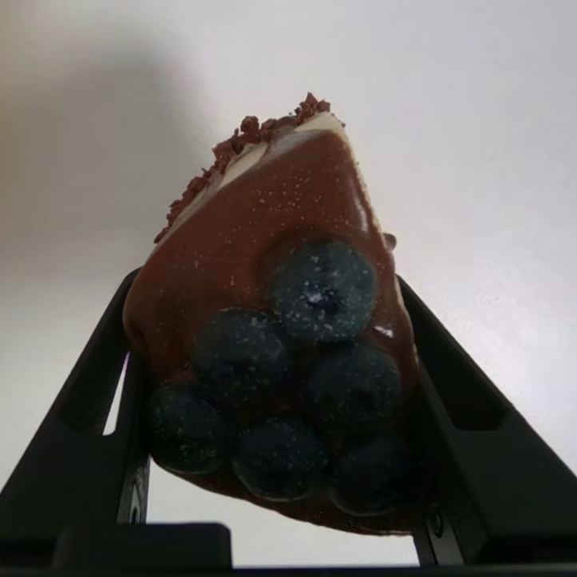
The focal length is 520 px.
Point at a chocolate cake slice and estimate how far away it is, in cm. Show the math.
Location: (268, 329)
Opposite edges: (142, 354), (401, 305)
Apparent span = sqrt((401 - 142)^2 + (354 - 305)^2) = 264 px
Real span: about 5.1 cm
Distance from the camera = focal length * real span / apparent span = 520 * 5.1 / 264 = 10.0 cm
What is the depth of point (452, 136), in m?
0.190
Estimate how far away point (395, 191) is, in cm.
19.4
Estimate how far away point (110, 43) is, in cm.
18.6
